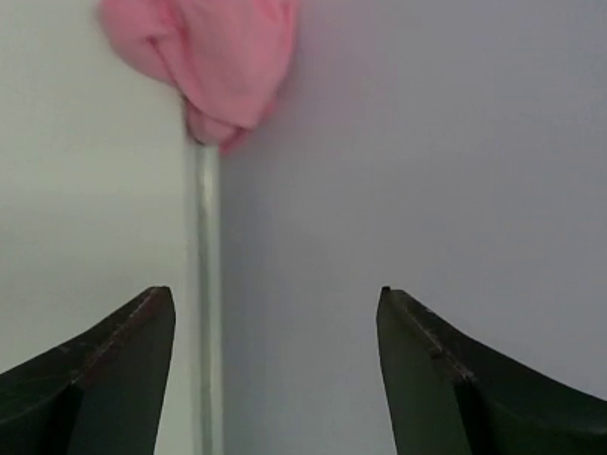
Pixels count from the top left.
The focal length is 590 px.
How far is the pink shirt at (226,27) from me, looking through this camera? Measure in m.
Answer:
0.354 m
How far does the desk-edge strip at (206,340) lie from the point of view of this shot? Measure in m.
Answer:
0.433 m
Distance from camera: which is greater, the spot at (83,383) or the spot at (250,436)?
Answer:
The spot at (250,436)
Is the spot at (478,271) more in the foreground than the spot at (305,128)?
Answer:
Yes
